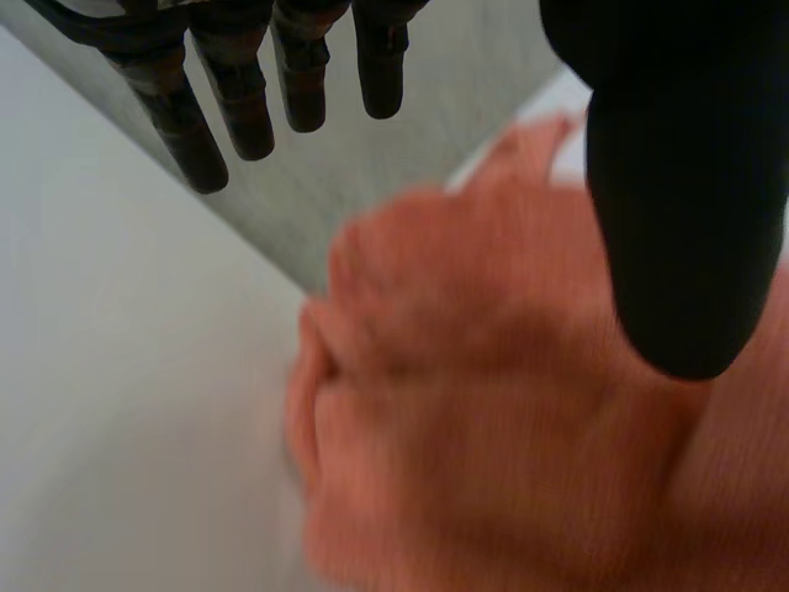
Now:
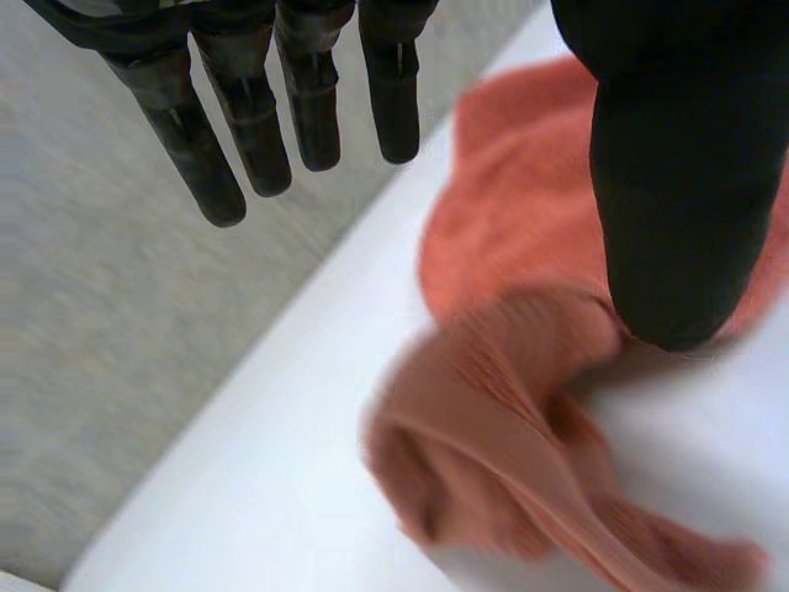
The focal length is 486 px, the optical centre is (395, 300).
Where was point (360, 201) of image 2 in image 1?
out of view
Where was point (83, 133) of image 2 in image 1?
out of view
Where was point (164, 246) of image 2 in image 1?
out of view
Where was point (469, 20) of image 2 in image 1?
out of view
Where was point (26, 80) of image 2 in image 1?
out of view
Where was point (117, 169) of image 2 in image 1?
out of view
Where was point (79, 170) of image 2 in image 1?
out of view
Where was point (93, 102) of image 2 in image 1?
out of view
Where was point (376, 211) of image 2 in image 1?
out of view
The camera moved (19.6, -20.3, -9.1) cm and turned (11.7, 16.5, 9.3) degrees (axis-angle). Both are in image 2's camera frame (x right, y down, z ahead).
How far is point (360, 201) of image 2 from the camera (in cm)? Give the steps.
Same point in image 1: out of view, so can't triangulate
Estimated depth ≈ 76.7 cm
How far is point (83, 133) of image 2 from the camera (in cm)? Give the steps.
Same point in image 1: out of view, so can't triangulate
Estimated depth ≈ 58.7 cm
